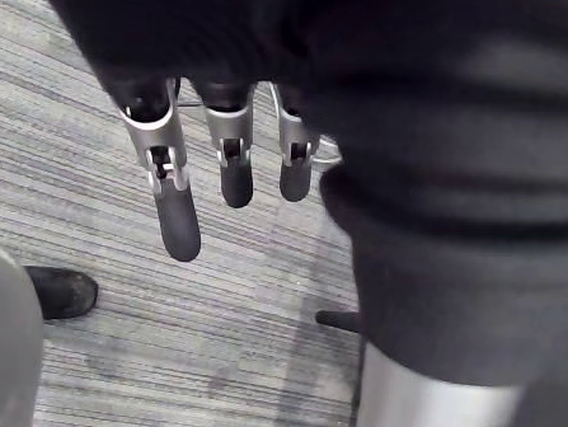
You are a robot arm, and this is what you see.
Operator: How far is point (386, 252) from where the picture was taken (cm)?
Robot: 5.2 cm.
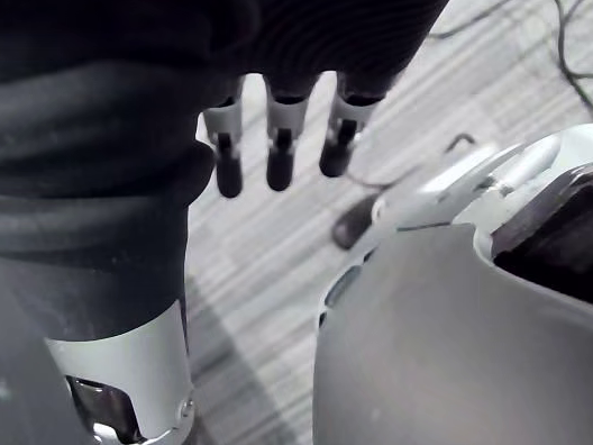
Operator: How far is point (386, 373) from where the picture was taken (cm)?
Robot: 12.1 cm.
